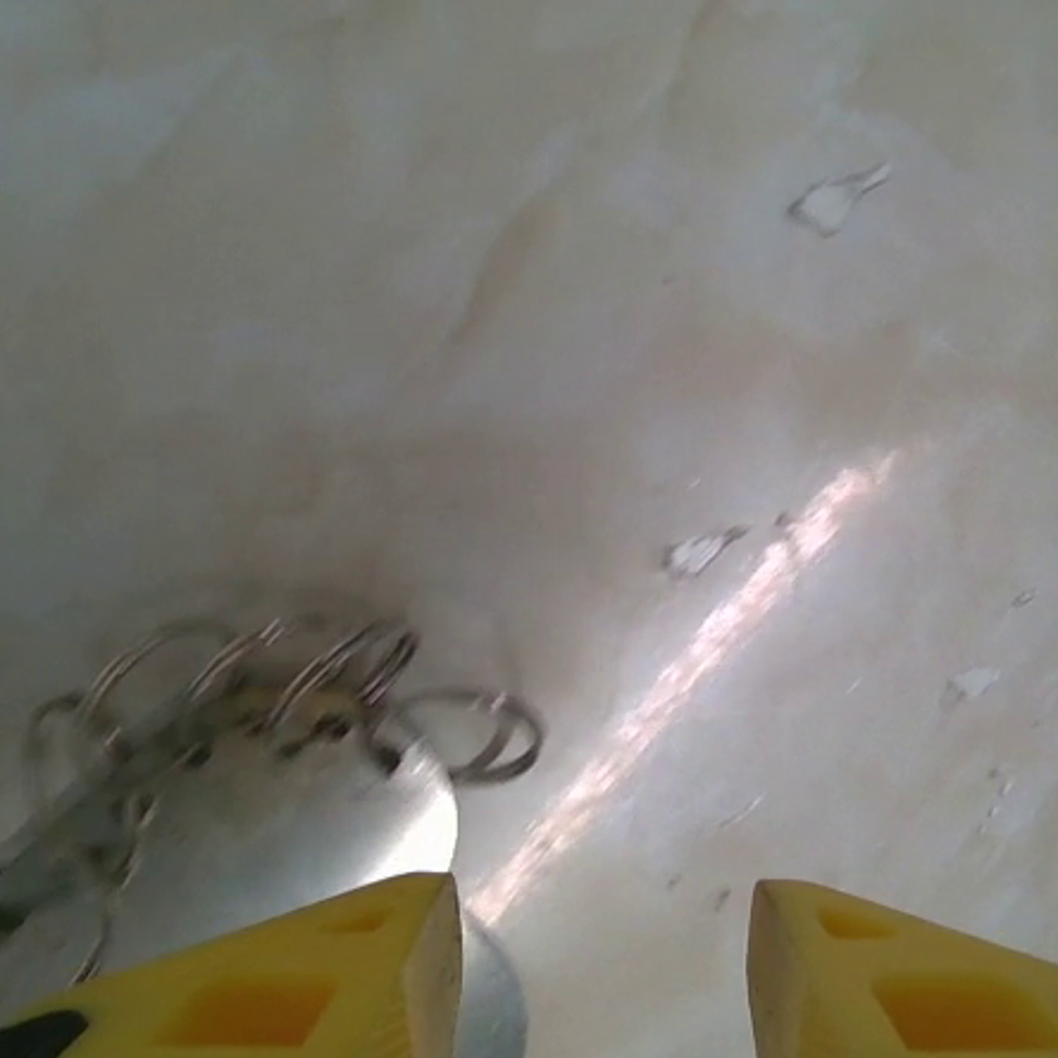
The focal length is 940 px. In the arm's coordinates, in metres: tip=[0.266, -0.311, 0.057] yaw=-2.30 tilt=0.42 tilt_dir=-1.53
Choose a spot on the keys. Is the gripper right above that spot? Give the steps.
Keys: pixel (210, 706)
Going straight down, the gripper lands at: (515, 772)
Error right in the picture ≈ -0.040 m
Error up in the picture ≈ 0.013 m
Picture right, in the arm's axes = (cos(yaw), sin(yaw)) = (cos(-2.30), sin(-2.30)) = (-0.666, -0.746)
Picture up, in the arm's axes = (-sin(yaw), cos(yaw)) = (0.746, -0.666)
Move = error right · picture right + error up · picture up = -0.040 · (-0.666, -0.746) + 0.013 · (0.746, -0.666) = (0.036, 0.021) m
Target = tip + move = (0.266, -0.311) + (0.036, 0.021) = (0.302, -0.290) m
Distance to move = √(0.036² + 0.021²) = 0.042 m
Lined up (within 0.02 m)? 0.042 ≥ 0.02, so no
